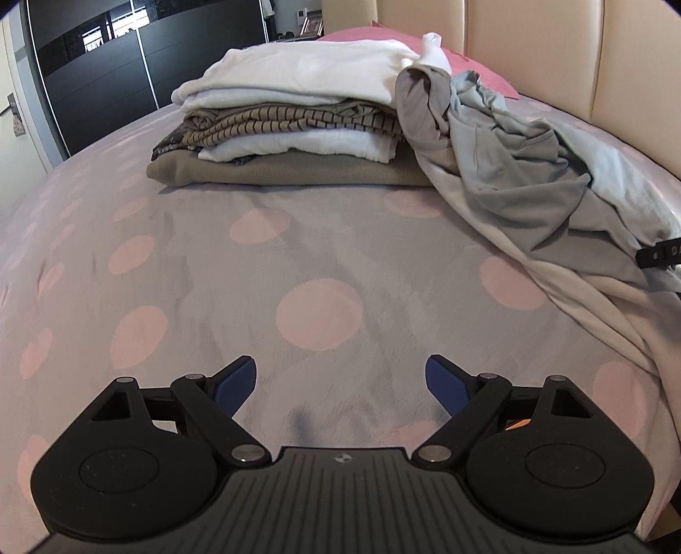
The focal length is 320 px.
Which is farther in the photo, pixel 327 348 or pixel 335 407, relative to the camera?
pixel 327 348

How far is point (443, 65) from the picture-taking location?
285mm

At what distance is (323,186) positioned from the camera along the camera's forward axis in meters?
0.404

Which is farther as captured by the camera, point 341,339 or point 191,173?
point 191,173

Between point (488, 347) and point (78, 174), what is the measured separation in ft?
3.658

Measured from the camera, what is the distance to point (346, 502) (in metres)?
0.049

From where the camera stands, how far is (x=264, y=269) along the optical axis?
305 mm

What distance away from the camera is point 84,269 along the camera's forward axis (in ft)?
1.125

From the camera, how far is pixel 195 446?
60 millimetres

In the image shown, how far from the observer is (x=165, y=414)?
86 mm

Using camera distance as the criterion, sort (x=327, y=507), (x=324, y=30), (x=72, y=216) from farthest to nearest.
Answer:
1. (x=324, y=30)
2. (x=72, y=216)
3. (x=327, y=507)

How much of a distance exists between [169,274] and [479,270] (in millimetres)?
321

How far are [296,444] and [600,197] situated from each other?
362mm

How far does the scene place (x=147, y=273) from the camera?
32.0 centimetres

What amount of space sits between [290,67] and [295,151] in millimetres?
114

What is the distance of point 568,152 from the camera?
253 millimetres

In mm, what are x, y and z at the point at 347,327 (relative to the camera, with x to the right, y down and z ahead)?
(3, 32, 252)

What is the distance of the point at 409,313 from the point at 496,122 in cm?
24.4

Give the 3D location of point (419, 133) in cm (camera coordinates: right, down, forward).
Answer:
(8.0, -16.0, 29.9)

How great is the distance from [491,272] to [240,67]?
401mm

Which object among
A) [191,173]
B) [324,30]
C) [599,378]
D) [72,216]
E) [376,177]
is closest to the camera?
[599,378]

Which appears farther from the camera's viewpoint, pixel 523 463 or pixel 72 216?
pixel 72 216

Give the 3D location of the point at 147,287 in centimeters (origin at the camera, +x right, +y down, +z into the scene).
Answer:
(-21.5, 0.1, 30.3)
